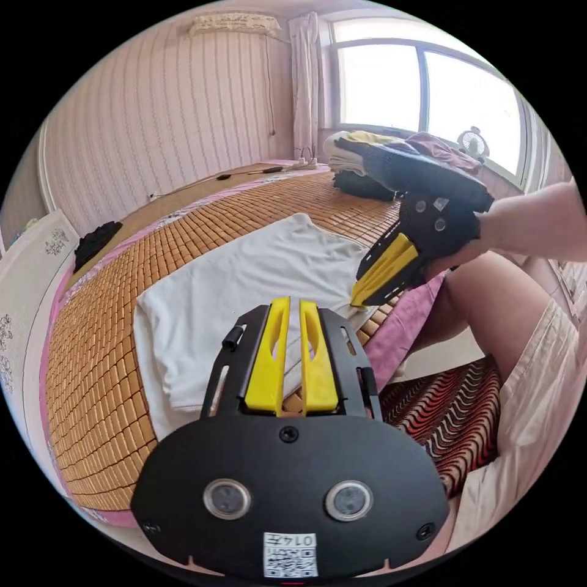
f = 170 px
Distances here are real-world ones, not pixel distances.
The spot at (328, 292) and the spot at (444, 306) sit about 12.0 inches from each other.
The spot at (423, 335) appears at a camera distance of 15.7 inches.
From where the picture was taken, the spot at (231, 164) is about 53.6 inches away.
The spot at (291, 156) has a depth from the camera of 65.4 inches.
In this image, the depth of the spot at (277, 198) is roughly 22.7 inches.
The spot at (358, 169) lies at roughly 20.2 inches from the camera.
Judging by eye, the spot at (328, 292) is 10.1 inches from the camera.
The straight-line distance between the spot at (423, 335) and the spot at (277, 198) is 26.2 inches.
